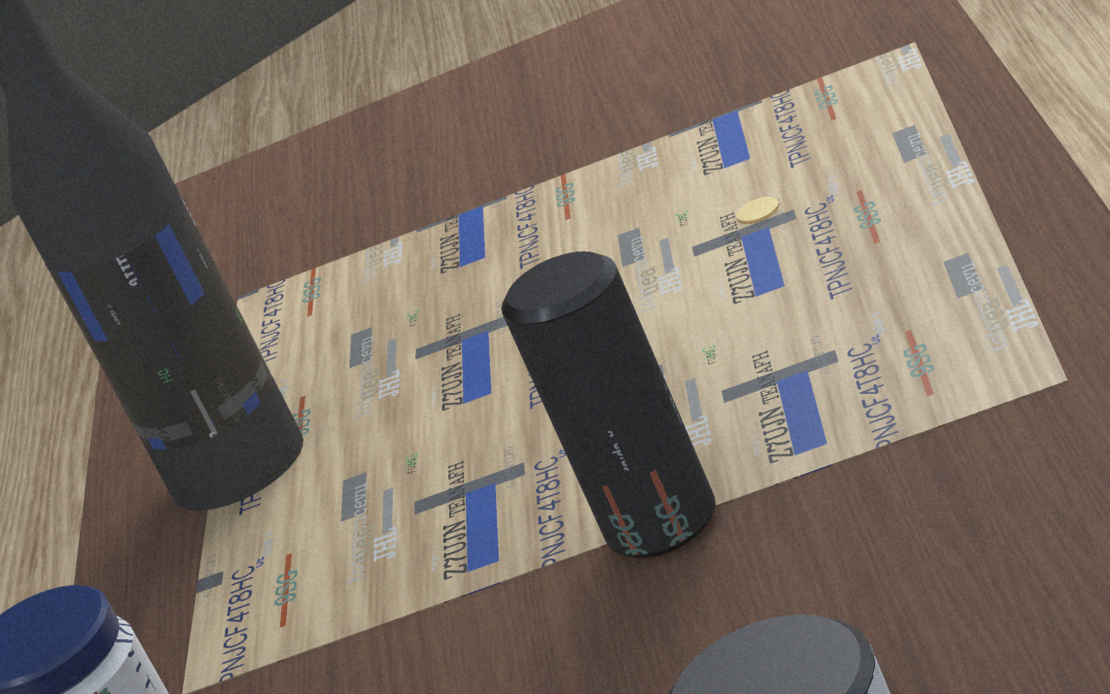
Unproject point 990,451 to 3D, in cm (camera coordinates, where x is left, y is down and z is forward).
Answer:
(-18.9, 4.5, 114.1)

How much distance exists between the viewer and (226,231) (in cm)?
168.3

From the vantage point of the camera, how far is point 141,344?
1.32 meters

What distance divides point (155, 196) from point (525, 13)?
2339 mm

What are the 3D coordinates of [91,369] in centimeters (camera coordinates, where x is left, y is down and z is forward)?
(55.2, 2.7, 313.8)

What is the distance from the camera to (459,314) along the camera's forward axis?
4.761ft

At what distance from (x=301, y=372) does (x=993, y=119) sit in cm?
40.3

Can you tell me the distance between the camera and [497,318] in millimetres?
1429

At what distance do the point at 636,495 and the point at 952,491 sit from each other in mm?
136

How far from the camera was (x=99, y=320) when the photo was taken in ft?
4.32

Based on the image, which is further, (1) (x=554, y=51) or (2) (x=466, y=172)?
(1) (x=554, y=51)

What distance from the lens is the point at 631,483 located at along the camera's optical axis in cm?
114.6

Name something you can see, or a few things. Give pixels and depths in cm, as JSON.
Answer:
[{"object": "can", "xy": [609, 403], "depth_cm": 112.7}]

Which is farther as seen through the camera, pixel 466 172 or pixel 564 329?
pixel 466 172

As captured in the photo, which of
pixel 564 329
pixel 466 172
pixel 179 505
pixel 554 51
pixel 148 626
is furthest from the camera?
pixel 554 51

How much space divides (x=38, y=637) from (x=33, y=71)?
31.5 cm

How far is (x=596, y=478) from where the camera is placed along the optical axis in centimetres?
115.0

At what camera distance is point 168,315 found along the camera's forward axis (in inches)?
51.75
